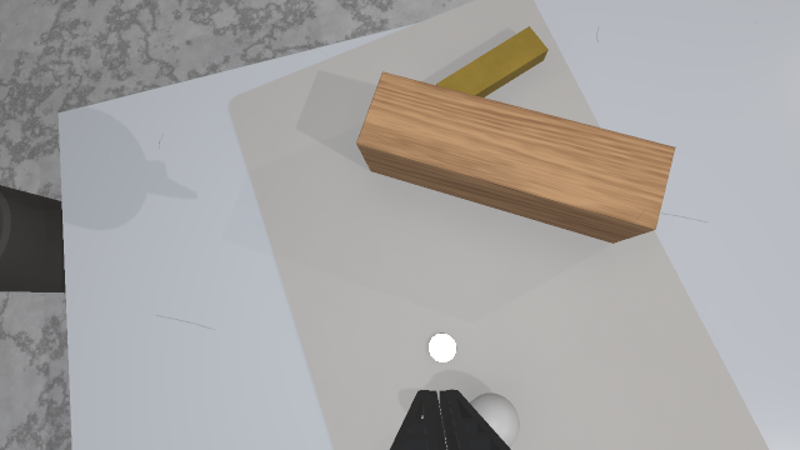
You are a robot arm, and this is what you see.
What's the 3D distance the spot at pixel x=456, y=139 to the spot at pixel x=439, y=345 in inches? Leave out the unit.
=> 6
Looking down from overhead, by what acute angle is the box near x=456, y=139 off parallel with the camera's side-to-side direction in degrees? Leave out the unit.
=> 19
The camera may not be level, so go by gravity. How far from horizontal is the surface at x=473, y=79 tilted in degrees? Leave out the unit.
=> 0
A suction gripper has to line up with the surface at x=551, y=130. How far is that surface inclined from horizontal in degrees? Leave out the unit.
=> 0
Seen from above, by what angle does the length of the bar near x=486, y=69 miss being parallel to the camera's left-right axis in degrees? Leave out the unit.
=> 32
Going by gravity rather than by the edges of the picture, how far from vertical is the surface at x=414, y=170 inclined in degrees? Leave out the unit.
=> 0
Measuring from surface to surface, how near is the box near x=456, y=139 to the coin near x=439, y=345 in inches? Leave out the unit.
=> 4
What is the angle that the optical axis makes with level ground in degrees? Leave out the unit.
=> 78
